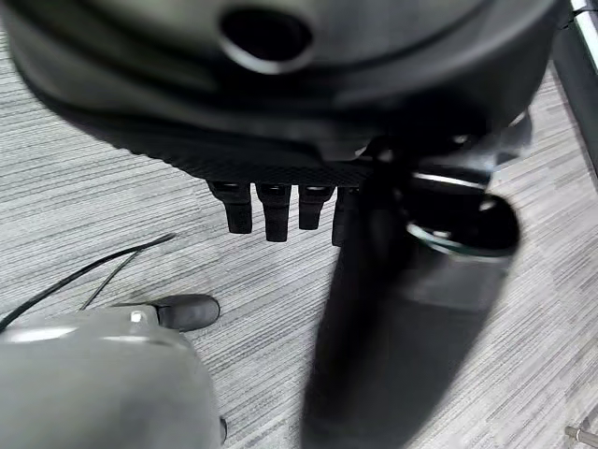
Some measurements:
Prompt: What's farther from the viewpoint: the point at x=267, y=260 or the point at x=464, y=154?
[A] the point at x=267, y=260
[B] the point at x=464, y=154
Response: A

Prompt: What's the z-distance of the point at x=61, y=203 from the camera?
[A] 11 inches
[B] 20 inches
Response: B

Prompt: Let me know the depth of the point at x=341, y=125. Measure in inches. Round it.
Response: 2 inches.

